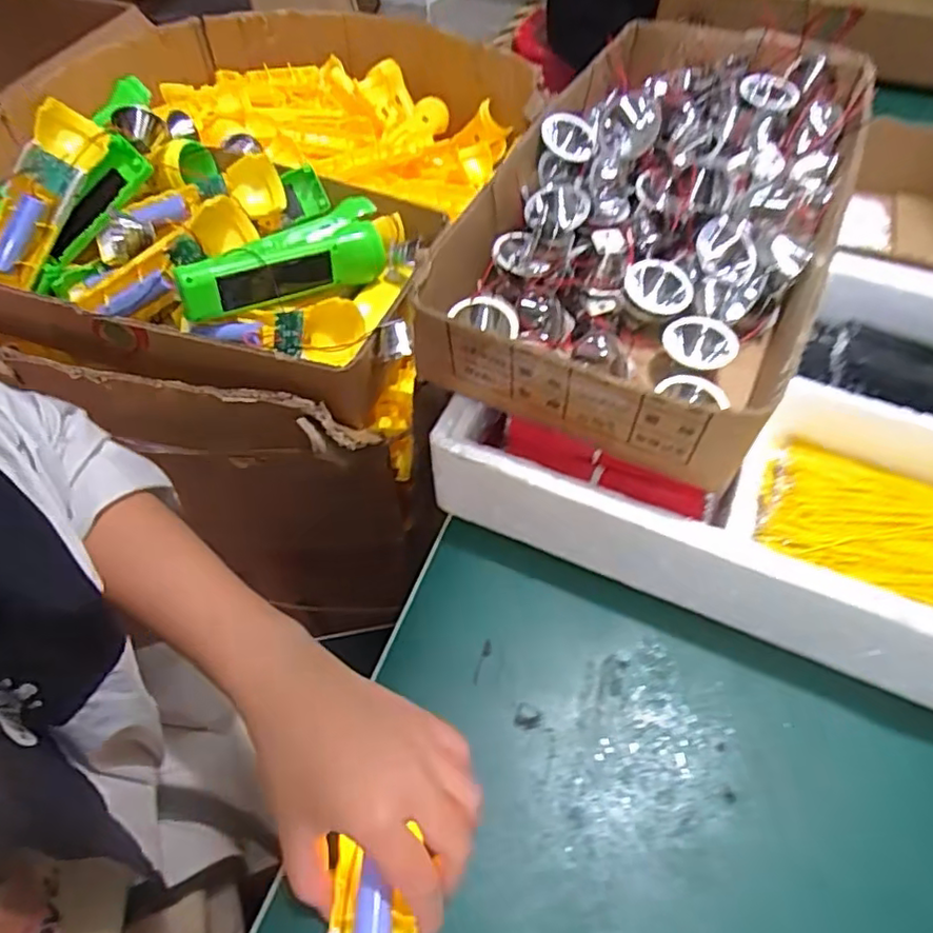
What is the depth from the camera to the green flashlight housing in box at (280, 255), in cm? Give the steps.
Edge pixels: (183, 315), (383, 234)
True span across the line of sight: about 17.5 cm
Span in the image = sqrt((383 - 183)^2 + (315 - 234)^2) = 216 px
Focal length: about 650 px
Distance = focal length * true span / span in the image = 650 * 17.5 / 216 = 52.7 cm
